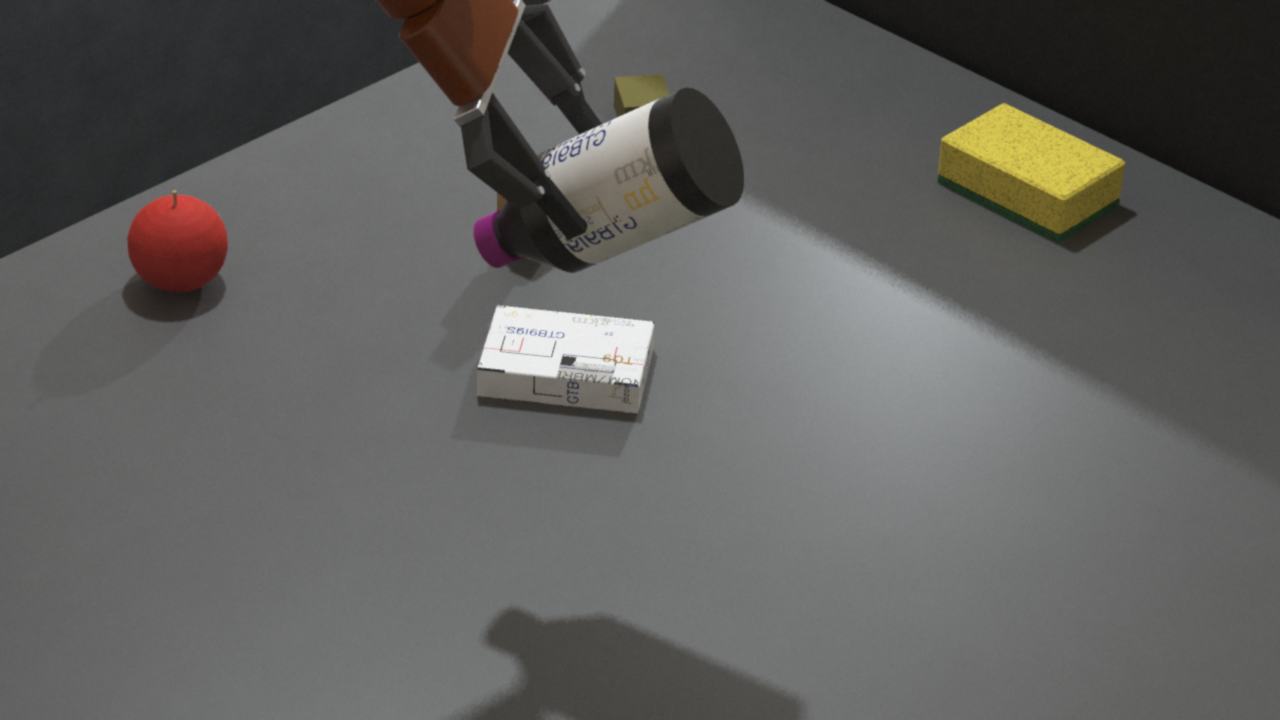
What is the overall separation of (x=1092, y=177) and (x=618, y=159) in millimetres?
550

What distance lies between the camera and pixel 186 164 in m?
3.540

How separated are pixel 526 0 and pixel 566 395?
198.6 cm

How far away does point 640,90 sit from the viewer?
7.578 ft

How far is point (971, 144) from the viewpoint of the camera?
2240mm

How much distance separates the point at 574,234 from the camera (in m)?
1.774

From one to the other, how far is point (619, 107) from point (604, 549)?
1.584 ft

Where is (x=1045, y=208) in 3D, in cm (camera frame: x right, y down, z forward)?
(27.3, -10.2, 220.3)

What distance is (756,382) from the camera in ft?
6.784

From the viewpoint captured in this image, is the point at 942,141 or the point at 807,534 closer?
the point at 807,534

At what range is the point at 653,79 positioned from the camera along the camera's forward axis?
232.3cm

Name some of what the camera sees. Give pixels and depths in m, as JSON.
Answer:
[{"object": "sponge", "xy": [1031, 172], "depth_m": 2.213}]

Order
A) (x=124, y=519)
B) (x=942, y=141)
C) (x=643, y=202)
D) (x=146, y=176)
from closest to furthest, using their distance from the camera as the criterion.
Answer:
(x=643, y=202) < (x=124, y=519) < (x=942, y=141) < (x=146, y=176)

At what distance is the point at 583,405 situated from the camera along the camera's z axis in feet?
6.686

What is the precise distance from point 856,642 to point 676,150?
0.316 meters

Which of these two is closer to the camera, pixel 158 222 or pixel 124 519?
pixel 124 519

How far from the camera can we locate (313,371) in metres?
2.062

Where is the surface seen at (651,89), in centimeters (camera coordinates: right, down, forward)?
(0.8, -19.1, 231.1)
